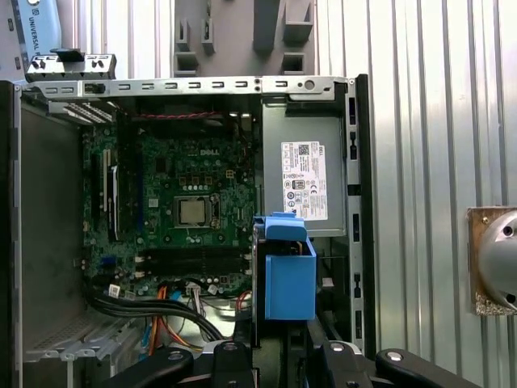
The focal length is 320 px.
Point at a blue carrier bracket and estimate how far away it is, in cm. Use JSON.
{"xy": [289, 272], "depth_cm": 12.3}
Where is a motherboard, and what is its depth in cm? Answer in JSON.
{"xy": [170, 202], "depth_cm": 44.9}
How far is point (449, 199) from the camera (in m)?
0.472
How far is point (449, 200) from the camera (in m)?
0.471
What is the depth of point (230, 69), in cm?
46.7
